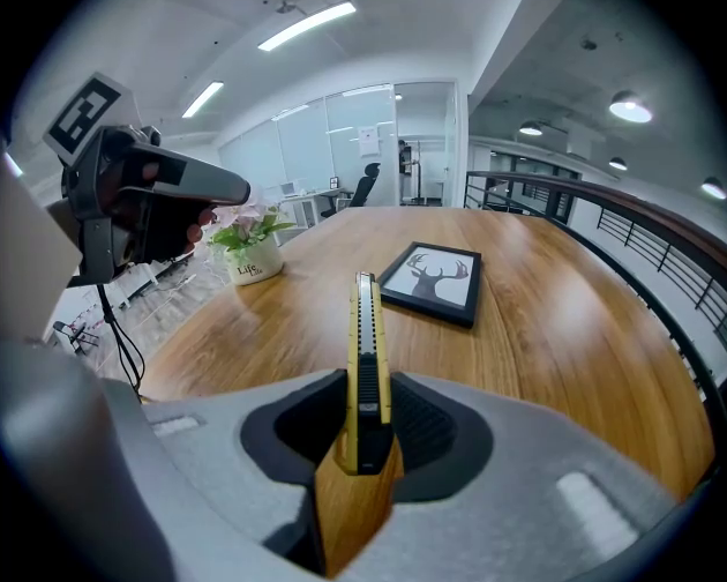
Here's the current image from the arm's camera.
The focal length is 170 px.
Please report the distance between the lens and the utility knife at (365,340). Measure in millimeters.
=> 121
How far from the camera would you say point (244,231) is? Measure in millimeters.
=> 274
Give me the depth of point (427,241). Measure in millimeters.
=> 406
depth of point (467,286)
Measure in millimeters.
=> 244
camera distance: point (292,214) less than point (275,259)?
=> no
What distance is point (240,320) from the camera at? Measure in millimeters.
=> 246
In this picture, how far from the camera is point (402,218)? Measure in millimeters.
=> 592
